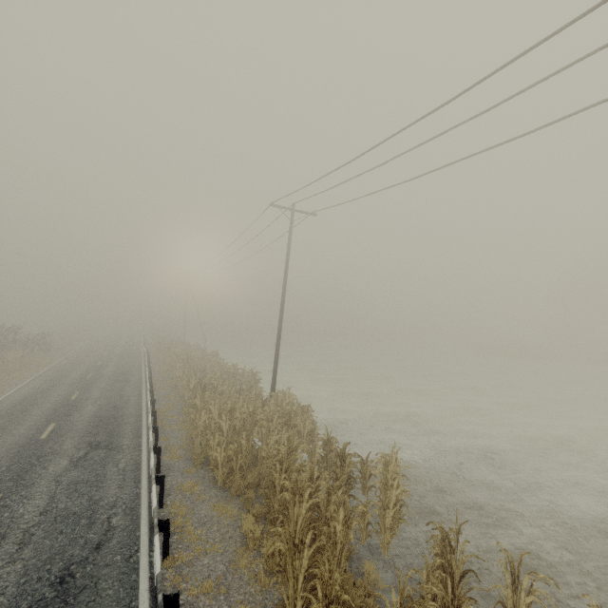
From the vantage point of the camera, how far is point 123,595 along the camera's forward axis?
5.81 metres

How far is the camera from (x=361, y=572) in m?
7.05

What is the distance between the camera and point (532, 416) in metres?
20.1

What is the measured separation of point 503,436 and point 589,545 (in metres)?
8.29

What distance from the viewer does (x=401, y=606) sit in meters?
4.69

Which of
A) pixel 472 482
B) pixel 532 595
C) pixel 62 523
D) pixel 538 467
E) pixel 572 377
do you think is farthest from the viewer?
pixel 572 377

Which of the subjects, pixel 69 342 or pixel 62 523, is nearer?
pixel 62 523

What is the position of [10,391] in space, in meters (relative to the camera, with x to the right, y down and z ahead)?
(-18.11, 5.43, 18.78)

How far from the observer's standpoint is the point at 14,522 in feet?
24.5

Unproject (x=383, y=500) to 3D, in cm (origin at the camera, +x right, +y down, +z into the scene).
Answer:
(216, 533, 827)

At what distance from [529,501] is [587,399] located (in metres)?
22.5

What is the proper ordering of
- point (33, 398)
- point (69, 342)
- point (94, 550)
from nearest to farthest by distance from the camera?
point (94, 550), point (33, 398), point (69, 342)

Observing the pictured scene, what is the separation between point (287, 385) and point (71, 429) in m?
15.5

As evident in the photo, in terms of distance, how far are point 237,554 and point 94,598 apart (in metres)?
2.77

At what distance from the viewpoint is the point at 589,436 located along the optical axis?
54.8ft

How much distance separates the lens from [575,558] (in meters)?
7.77

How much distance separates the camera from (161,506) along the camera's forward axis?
859 cm

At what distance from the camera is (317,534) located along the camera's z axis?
293 inches

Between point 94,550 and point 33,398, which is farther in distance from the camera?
point 33,398

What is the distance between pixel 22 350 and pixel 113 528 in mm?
30012

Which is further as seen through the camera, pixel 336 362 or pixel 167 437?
pixel 336 362
